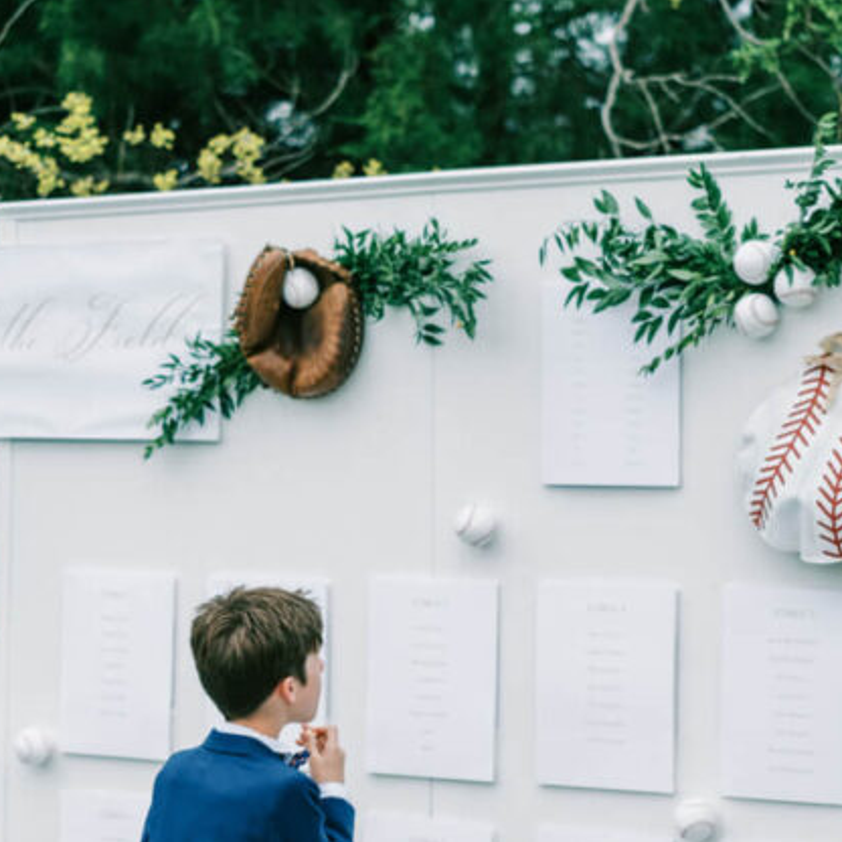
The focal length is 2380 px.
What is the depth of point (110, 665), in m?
4.641
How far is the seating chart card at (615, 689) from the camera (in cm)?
406.6
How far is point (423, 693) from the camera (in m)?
4.254
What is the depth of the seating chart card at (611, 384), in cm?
408.6
